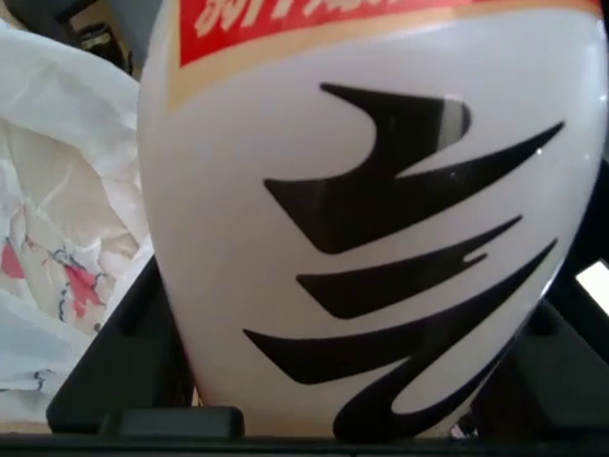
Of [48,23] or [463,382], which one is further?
[48,23]

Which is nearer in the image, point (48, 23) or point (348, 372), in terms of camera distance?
point (348, 372)

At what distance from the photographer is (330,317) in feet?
0.208

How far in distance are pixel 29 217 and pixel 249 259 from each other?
0.318 m

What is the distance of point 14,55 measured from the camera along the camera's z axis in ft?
0.902

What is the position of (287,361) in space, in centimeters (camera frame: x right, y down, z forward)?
(-0.3, 2.2, 6.9)

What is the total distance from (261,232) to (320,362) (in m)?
0.025

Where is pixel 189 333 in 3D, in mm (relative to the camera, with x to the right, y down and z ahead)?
(-21, 19, 75)

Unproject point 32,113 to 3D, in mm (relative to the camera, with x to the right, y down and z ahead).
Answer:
(-220, -93, 324)

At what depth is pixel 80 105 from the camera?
0.348m

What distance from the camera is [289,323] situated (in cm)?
6.4

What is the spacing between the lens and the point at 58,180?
0.368 meters

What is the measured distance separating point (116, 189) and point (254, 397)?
379mm

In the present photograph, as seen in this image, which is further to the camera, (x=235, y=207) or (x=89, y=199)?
(x=89, y=199)

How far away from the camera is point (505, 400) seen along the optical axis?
3.03 inches

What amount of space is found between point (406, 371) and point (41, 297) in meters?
0.279

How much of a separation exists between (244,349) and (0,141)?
1.126ft

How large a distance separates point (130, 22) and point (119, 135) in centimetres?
27.1

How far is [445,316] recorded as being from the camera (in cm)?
6.5

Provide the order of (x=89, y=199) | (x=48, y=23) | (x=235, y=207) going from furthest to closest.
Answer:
(x=48, y=23) > (x=89, y=199) > (x=235, y=207)

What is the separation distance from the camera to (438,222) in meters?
0.057

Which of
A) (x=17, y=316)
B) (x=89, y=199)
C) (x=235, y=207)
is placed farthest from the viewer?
(x=89, y=199)

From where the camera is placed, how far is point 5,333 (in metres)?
0.184
